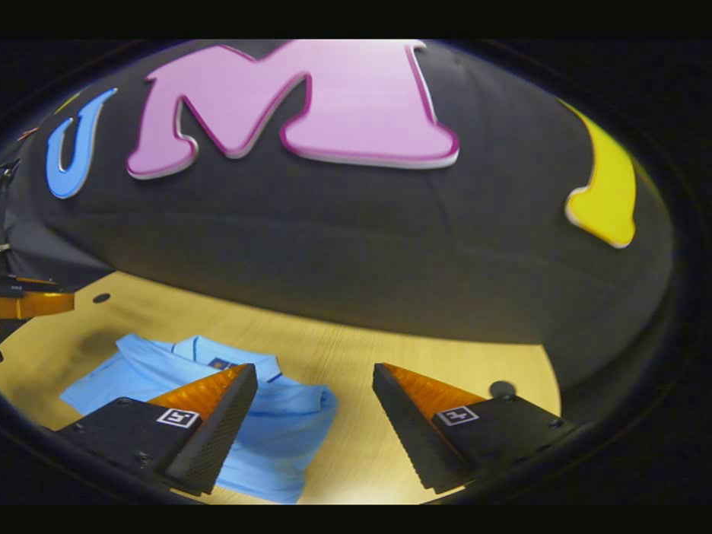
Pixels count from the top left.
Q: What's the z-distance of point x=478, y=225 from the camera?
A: The depth is 8.7 inches.
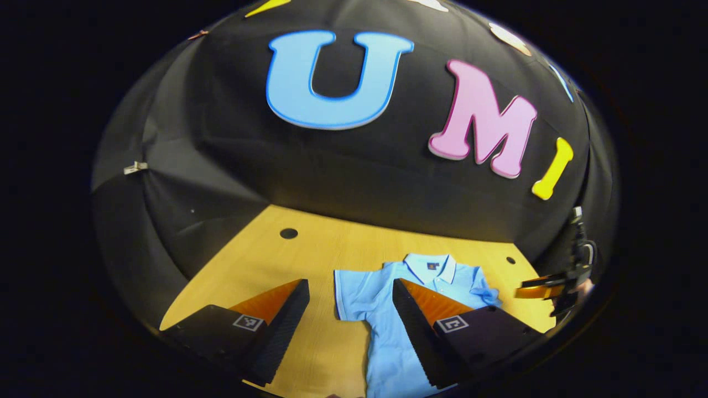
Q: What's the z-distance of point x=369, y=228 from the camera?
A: The depth is 23.8 inches.
